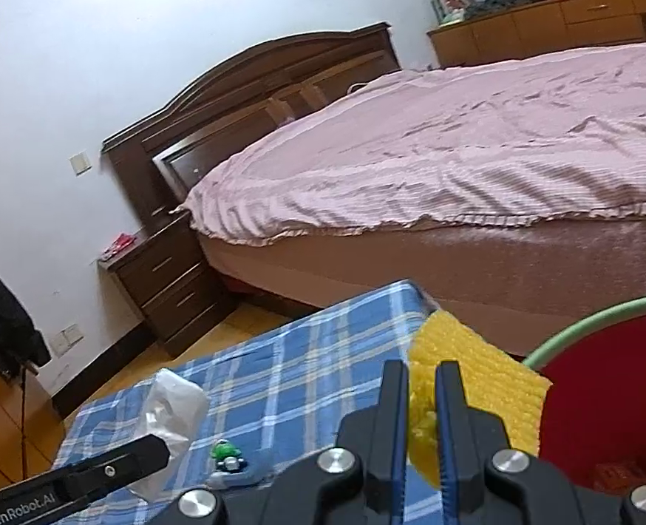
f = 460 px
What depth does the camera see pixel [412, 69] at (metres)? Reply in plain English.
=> 3.0 m.
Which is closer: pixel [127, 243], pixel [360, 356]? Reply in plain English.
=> Pixel [360, 356] is nearer.
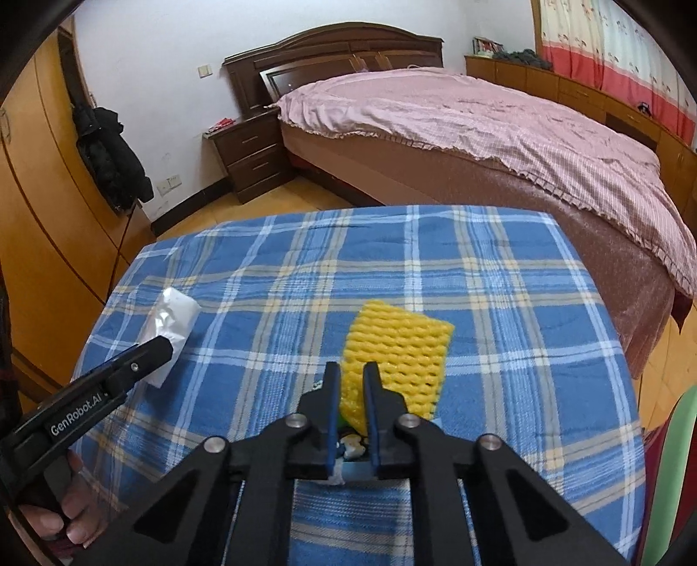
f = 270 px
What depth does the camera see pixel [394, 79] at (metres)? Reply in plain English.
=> 1.3 m.
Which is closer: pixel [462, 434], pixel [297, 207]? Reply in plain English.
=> Pixel [462, 434] is nearer.
